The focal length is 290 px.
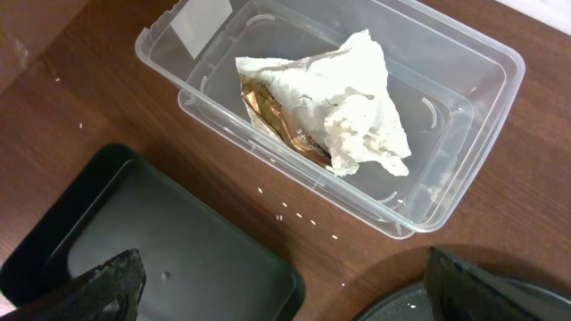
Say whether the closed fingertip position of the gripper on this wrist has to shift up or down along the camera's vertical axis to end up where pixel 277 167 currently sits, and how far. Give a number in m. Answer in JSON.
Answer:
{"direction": "up", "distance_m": 0.027}

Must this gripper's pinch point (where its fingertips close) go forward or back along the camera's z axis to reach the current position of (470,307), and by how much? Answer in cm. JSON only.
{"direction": "back", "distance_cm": 2.2}

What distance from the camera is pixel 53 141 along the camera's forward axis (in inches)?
14.55

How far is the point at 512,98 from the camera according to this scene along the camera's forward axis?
24.3cm

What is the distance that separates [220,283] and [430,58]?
339 millimetres

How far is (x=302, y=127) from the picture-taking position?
0.325 meters

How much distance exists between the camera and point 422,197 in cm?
32.6

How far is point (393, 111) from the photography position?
0.339 metres

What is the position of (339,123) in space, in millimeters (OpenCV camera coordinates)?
(59, -42, 323)

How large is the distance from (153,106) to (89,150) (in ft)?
0.315

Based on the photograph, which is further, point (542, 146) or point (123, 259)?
point (542, 146)

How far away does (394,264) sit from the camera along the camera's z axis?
12.43 inches

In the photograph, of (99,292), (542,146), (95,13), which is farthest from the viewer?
(95,13)

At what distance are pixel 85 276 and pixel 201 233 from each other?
0.883ft

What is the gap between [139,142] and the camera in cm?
36.4

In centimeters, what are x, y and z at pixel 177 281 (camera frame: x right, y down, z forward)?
(-12.1, 13.4, 32.1)

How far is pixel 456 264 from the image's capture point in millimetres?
78

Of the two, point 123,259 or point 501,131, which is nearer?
point 123,259

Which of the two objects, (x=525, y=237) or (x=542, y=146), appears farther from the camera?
(x=542, y=146)

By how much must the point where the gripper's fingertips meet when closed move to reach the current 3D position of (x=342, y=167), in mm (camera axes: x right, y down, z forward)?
(57, -28, 194)

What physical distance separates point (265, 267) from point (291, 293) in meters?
0.039

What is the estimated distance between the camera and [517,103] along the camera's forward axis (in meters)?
0.353

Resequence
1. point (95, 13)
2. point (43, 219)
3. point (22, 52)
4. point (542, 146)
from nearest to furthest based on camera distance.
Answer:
point (43, 219), point (542, 146), point (22, 52), point (95, 13)

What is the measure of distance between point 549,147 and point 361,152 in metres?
0.231

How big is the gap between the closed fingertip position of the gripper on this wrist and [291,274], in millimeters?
238

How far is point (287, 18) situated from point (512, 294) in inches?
15.79

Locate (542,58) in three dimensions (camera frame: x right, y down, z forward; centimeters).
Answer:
(32.6, -13.1, 36.5)
